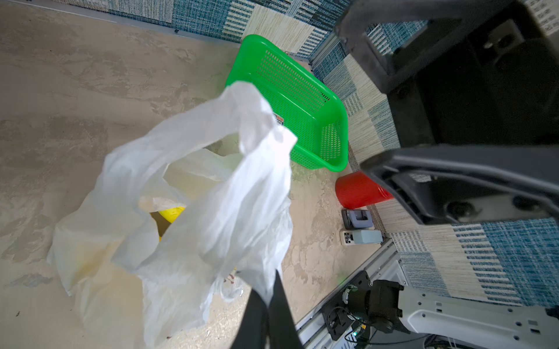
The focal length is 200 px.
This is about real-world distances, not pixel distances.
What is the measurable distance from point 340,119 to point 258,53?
0.311 metres

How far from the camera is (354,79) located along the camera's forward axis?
29.23 inches

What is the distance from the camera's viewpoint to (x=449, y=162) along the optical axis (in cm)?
6.4

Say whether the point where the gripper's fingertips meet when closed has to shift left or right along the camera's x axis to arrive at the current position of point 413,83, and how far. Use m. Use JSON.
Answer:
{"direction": "right", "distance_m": 0.093}

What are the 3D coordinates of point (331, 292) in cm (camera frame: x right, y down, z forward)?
(15.7, 29.7, 50.4)

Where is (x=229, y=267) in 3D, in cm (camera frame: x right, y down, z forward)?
(-2.0, 4.4, 9.3)

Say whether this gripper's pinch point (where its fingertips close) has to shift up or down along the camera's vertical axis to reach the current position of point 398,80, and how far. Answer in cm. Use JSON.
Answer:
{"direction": "up", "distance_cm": 10.5}

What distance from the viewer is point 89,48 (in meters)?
0.389

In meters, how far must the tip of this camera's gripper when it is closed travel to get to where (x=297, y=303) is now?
0.422

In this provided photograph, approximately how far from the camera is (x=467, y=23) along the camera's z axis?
3.72 inches

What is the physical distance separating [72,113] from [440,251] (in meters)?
0.981

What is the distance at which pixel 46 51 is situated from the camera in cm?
35.0

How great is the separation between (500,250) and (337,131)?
509mm

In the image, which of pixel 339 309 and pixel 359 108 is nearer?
pixel 339 309

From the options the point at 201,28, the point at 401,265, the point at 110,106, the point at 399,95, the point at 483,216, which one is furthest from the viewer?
the point at 401,265

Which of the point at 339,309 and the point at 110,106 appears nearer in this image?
the point at 110,106

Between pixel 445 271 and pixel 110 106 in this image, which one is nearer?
pixel 110 106

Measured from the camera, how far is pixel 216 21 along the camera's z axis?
0.563 m

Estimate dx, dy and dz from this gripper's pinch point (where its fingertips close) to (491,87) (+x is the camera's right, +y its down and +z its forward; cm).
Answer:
(11.3, -8.9, 0.4)

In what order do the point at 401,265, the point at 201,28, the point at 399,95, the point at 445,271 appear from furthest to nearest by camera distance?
the point at 401,265 → the point at 445,271 → the point at 201,28 → the point at 399,95

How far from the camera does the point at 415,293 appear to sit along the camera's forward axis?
0.378 metres

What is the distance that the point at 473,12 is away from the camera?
0.090 meters

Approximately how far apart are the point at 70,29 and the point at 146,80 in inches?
5.91

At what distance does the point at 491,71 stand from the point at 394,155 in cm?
8.9

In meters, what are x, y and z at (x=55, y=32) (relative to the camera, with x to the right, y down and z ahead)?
(-0.405, -0.243, 0.367)

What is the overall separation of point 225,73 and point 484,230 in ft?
2.663

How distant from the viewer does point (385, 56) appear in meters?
0.126
